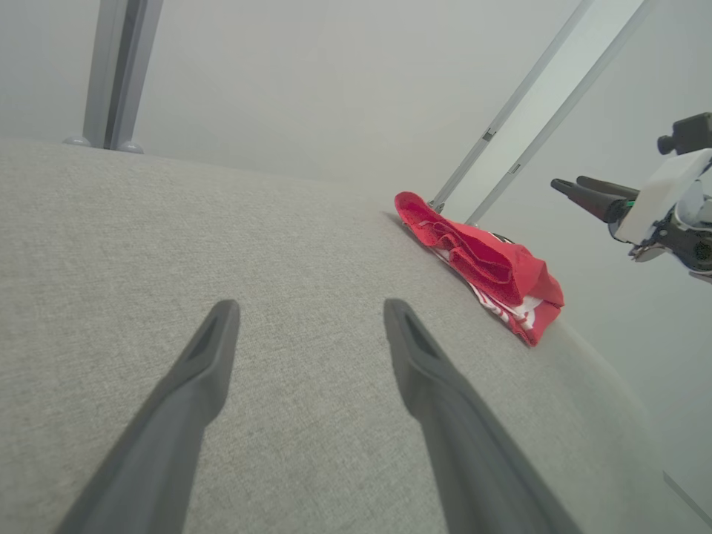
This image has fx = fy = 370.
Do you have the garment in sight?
yes
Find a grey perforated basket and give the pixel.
not in this picture
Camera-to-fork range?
not in frame
